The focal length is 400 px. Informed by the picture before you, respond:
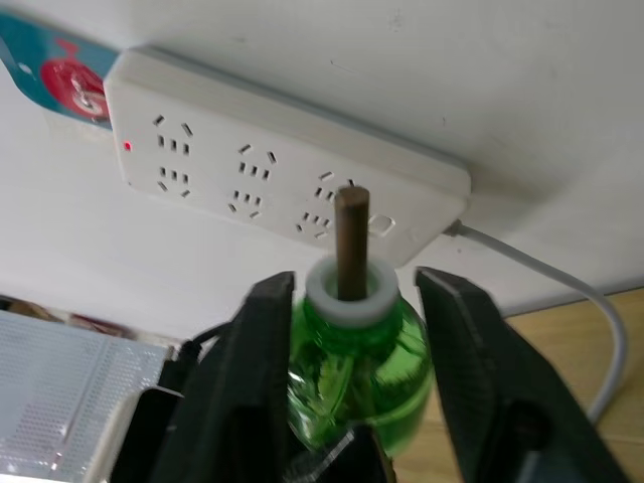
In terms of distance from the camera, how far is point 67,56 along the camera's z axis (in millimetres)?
178

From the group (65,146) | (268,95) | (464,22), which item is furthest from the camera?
(65,146)

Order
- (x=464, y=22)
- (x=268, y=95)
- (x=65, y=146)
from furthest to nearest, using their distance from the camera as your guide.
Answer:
(x=65, y=146) → (x=268, y=95) → (x=464, y=22)

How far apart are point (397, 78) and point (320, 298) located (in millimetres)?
108

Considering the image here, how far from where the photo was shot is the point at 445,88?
0.511 ft

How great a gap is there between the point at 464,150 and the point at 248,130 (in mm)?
101

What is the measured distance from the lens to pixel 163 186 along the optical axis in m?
0.21

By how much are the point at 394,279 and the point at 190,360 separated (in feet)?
0.42

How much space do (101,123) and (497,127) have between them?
0.20m

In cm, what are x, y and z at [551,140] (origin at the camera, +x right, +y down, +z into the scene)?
(10.1, -4.5, 17.0)

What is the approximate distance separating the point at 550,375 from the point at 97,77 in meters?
0.22

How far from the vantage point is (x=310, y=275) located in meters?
0.09

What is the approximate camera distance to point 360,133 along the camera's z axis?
176 millimetres

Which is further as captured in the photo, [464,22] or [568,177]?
[568,177]

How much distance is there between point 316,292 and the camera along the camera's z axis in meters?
0.09

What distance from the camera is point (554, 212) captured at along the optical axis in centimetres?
21.4

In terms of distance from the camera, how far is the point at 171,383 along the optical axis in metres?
0.17

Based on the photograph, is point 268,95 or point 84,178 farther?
point 84,178

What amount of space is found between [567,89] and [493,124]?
30mm

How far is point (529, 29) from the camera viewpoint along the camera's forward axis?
0.416 feet

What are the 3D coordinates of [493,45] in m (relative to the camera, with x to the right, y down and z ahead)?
(0.060, -0.068, 0.134)

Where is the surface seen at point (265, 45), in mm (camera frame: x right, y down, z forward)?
(-22, -78, 155)

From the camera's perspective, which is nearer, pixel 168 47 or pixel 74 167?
pixel 168 47
